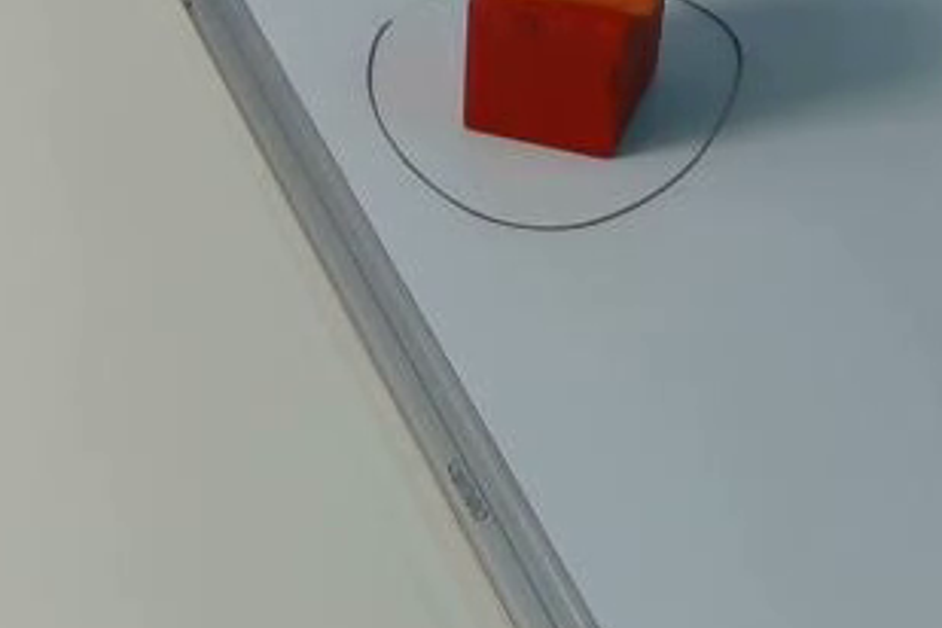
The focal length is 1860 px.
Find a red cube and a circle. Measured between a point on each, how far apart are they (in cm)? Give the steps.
Red cube: at (559, 68), depth: about 57.4 cm
Circle: at (504, 181), depth: about 59.1 cm
Difference in the image plane: about 3.5 cm
Depth difference = 59.1 - 57.4 = 1.7 cm
Straight-line distance = sqrt(difference in the image plane^2 + depth difference^2) = sqrt(3.5^2 + 1.7^2) = 3.9 cm
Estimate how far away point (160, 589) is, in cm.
49.4
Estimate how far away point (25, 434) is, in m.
0.532
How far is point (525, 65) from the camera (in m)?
0.578
